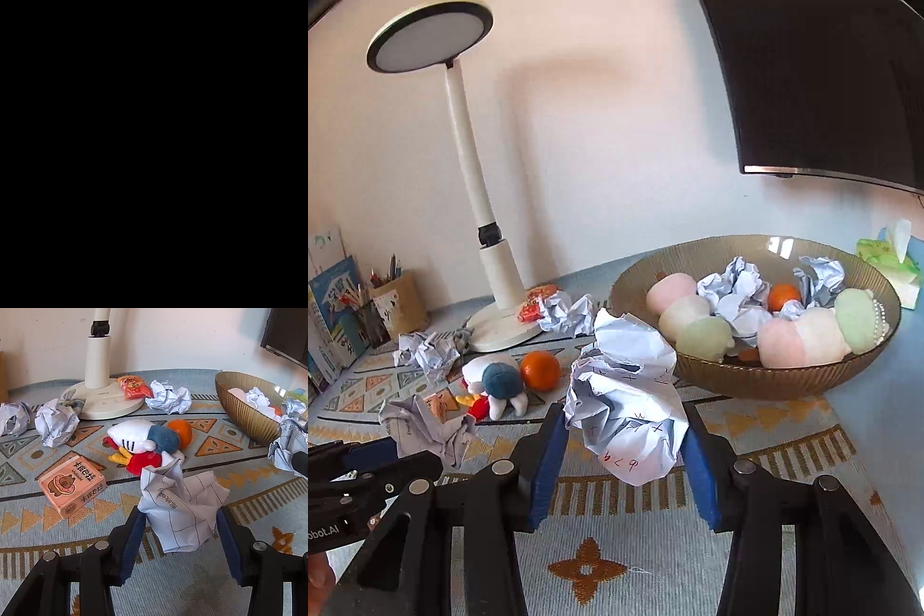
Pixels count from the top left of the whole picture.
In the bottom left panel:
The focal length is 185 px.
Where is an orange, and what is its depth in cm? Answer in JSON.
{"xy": [180, 432], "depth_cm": 22.4}
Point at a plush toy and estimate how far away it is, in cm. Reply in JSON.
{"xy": [140, 442], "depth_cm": 19.4}
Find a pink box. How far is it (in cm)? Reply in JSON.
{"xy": [74, 486], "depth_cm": 14.6}
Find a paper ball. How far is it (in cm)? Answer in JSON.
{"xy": [182, 502], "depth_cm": 10.4}
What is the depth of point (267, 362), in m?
0.497
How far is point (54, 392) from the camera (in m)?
0.302
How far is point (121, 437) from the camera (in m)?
0.194
